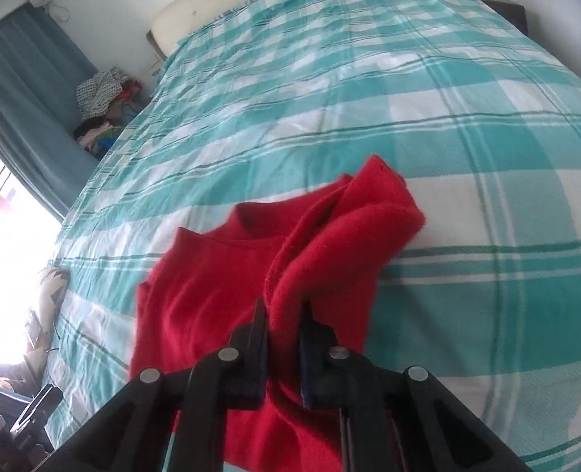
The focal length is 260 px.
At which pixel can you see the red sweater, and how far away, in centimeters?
[203,306], 23.7 centimeters

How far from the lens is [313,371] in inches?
2.75

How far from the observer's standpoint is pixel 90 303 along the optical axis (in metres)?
0.387

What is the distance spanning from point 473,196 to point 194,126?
24.54 inches

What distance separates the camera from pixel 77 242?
612 millimetres

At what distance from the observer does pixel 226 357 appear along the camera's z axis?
0.235ft

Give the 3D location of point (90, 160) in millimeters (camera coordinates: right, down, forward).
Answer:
(-1518, -587, 1442)

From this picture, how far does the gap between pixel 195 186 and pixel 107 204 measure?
1.460 feet

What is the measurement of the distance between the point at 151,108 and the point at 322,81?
1097mm

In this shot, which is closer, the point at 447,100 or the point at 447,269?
the point at 447,269

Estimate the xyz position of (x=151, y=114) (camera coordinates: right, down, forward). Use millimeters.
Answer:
(-687, -613, 1031)

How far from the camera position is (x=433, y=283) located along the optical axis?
169mm

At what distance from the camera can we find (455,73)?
0.265 m

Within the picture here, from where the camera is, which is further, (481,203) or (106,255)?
(106,255)

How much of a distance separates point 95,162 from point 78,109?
2.123ft

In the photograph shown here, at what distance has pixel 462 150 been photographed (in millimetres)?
207

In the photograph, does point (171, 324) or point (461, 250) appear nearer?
point (461, 250)

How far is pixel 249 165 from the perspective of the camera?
34.0 cm
